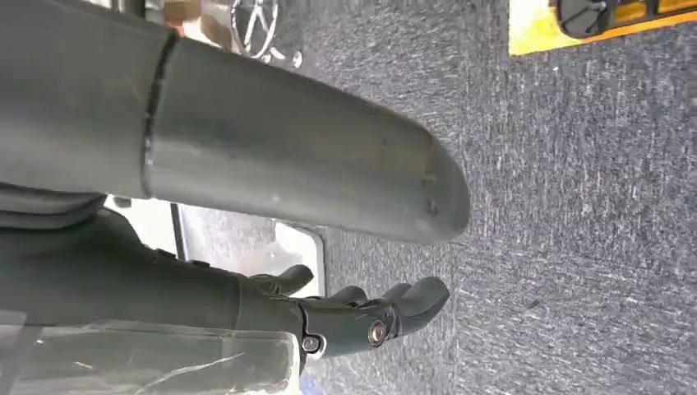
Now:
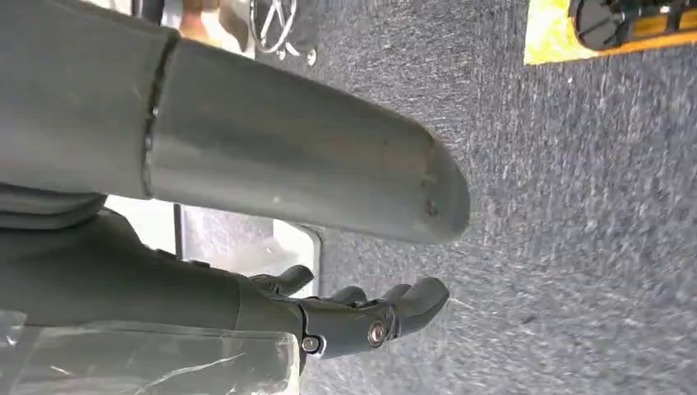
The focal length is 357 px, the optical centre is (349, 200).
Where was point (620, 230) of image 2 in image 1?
[615, 213]
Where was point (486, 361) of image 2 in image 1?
[495, 347]
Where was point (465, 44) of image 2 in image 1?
[450, 38]
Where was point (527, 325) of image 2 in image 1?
[532, 310]
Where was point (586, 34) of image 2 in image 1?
[568, 22]
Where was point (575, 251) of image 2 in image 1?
[573, 235]
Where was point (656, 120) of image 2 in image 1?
[642, 103]
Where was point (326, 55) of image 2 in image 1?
[312, 57]
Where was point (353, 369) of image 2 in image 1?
[365, 364]
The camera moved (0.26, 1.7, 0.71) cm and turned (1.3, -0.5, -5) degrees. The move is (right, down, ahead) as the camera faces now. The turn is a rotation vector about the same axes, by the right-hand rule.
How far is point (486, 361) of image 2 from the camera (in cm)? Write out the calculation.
In image 1: (495, 347)
Lens distortion: small
With the camera's turn undone = (495, 347) rotated by (-1.3, 0.5, 5) degrees = (486, 370)
Parallax in y = 370 - 361 = 9 px, too small to triangulate
Estimated depth: about 57.6 cm
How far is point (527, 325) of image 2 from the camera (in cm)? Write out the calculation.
In image 1: (532, 310)
Lens distortion: small
With the camera's turn undone = (532, 310) rotated by (-1.3, 0.5, 5) degrees = (527, 335)
Parallax in y = 335 - 325 = 10 px
Pixels from centre = 335 - 200 = 135 px
Depth = (focal length * move down - pixels from centre * move ahead) / parallax = (357 * 1.7 - 135 * 0.71) / 10 = (606.9 - 95.85) / 10 = 511.05 / 10 = 51.1 cm
